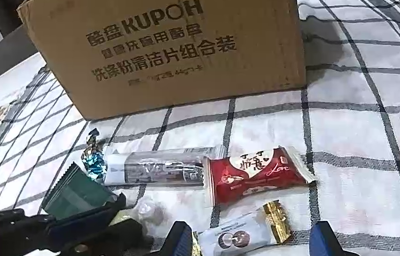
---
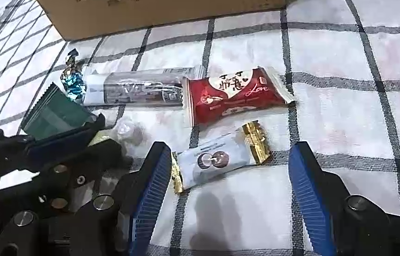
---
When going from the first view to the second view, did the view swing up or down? down
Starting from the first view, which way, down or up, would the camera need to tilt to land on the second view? down
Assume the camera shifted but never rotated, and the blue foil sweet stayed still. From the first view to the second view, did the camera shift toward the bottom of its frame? yes
